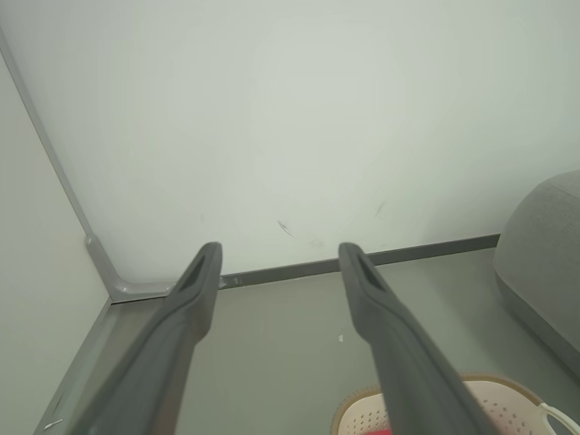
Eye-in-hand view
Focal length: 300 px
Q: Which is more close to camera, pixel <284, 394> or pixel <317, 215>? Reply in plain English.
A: Of pixel <317, 215> and pixel <284, 394>, the one nearer the lens is pixel <284, 394>.
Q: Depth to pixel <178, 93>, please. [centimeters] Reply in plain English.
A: The photo places pixel <178, 93> at a depth of 59.5 centimeters.
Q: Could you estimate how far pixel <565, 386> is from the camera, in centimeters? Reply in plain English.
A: Pixel <565, 386> sits 52.6 centimeters from the camera.
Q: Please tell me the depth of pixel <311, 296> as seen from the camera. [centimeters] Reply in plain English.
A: Measured from the camera, pixel <311, 296> is 78.6 centimeters away.
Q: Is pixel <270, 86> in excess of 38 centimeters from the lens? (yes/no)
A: yes
